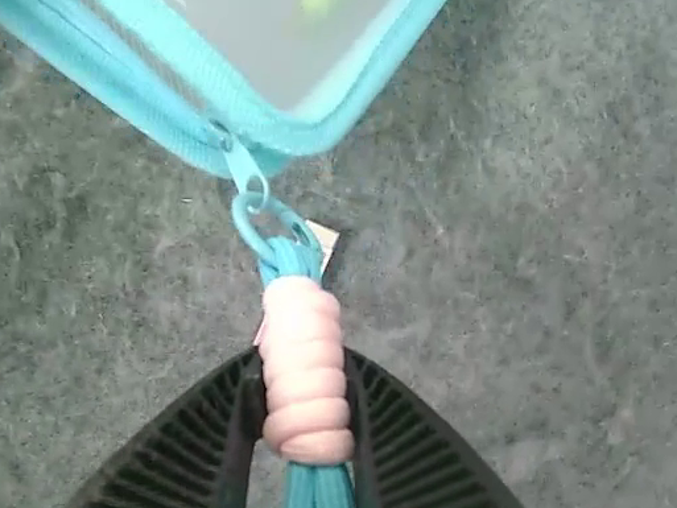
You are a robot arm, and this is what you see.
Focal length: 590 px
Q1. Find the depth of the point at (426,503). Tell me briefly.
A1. Depth: 88 mm.

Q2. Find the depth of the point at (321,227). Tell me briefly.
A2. Depth: 271 mm.

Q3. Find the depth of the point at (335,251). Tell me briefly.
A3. Depth: 275 mm.

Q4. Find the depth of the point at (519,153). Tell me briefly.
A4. Depth: 279 mm.

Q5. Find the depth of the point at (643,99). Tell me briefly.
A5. Depth: 286 mm.

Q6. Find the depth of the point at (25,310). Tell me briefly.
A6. Depth: 265 mm.

